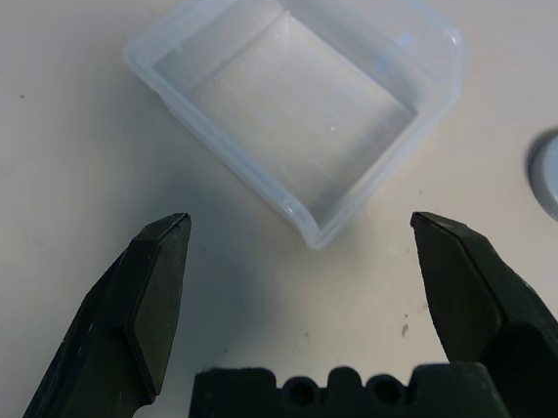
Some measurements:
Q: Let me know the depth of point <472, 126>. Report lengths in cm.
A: 18.6cm
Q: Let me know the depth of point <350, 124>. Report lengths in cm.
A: 18.4cm
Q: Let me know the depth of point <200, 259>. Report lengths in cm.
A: 16.4cm
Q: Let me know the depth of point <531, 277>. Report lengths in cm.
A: 16.6cm
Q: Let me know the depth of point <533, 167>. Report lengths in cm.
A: 17.9cm
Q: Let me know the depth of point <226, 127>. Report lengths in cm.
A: 18.1cm
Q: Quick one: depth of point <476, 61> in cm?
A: 19.8cm
